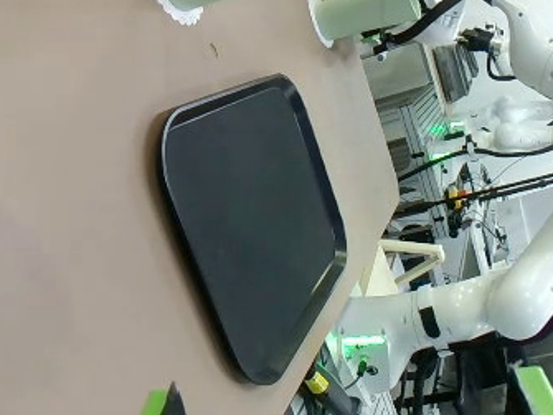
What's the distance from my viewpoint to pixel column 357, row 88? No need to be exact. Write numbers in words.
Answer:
One hundred five centimetres.
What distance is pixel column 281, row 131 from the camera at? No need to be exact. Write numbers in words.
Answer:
Seventy-one centimetres.
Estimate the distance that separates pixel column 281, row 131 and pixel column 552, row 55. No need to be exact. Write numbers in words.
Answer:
Sixty centimetres.
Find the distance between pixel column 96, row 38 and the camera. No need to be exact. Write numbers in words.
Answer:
Forty-four centimetres.
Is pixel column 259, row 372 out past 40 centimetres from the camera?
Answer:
Yes.
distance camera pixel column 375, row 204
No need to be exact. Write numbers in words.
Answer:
Ninety-nine centimetres.
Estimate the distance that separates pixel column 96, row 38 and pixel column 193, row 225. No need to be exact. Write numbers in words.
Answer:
Seventeen centimetres.
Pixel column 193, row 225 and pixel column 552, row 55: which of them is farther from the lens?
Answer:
Pixel column 552, row 55.
